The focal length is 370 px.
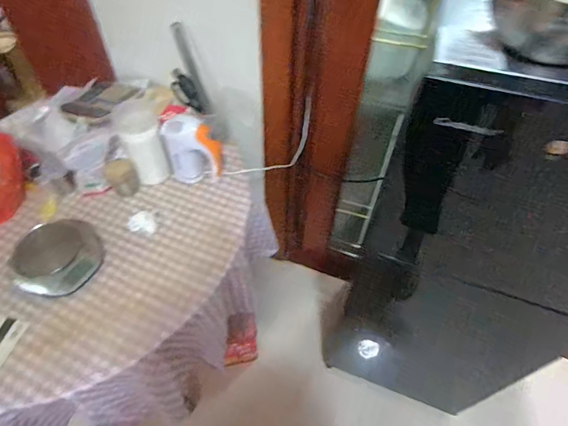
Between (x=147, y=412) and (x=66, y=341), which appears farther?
(x=147, y=412)

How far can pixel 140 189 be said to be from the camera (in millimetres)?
886

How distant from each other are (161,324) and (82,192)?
0.384 metres

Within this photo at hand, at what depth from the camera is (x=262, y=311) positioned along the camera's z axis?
4.632 ft

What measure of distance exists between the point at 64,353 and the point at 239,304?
1.292ft

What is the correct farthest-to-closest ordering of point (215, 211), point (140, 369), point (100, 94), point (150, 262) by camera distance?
point (100, 94)
point (215, 211)
point (150, 262)
point (140, 369)

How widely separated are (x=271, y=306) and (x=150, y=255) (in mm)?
710

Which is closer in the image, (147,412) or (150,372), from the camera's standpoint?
(150,372)

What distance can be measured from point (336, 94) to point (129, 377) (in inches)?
31.48

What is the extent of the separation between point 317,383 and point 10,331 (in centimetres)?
93.3

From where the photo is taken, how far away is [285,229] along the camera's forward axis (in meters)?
1.320

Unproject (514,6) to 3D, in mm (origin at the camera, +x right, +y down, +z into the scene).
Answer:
(278, -251, 445)

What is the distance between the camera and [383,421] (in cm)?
122.5

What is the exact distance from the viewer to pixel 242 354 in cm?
125.2

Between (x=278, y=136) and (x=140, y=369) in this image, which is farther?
(x=278, y=136)

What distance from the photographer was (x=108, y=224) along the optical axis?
0.824 m

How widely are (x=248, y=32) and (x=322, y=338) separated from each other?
3.344ft

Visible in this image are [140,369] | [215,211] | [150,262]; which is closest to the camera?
[140,369]

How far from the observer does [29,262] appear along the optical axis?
29.65 inches

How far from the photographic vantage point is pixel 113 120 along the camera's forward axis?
0.795m

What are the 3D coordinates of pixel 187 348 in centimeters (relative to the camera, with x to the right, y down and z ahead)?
(-19.8, 26.6, 76.7)

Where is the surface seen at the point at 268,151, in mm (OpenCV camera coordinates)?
(-48, -184, 1072)

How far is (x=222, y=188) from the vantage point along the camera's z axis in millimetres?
902
